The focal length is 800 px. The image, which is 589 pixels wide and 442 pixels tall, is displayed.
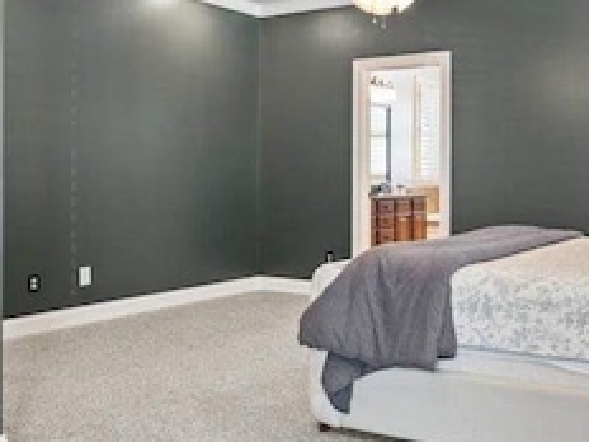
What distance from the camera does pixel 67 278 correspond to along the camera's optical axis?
230 inches

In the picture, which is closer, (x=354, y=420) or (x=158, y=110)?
(x=354, y=420)

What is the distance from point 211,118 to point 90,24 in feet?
4.44

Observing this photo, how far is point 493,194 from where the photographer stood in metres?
6.07

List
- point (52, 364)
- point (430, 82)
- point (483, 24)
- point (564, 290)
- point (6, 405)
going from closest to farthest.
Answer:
point (564, 290), point (6, 405), point (52, 364), point (483, 24), point (430, 82)

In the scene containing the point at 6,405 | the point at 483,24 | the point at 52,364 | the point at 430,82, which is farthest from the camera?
the point at 430,82

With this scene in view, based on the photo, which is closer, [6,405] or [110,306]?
[6,405]

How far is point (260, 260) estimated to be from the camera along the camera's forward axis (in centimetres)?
738

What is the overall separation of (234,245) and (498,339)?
14.6 feet

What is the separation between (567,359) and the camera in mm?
2741

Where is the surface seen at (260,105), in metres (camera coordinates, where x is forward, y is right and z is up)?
(7.36, -0.28, 1.06)

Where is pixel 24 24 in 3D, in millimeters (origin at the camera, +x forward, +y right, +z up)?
(5495, -1724, 1296)

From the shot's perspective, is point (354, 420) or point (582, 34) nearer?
point (354, 420)

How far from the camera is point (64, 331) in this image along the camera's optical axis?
567 cm

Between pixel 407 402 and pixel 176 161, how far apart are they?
391 cm

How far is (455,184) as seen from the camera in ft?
20.5

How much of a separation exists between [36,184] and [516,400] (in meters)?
3.86

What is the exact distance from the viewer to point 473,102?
6.14 m

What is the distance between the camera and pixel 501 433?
9.33 ft

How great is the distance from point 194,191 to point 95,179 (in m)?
0.96

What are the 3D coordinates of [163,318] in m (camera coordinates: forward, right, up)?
(6.04, -0.90, -0.69)

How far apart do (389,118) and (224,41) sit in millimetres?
3337

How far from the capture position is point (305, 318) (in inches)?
128
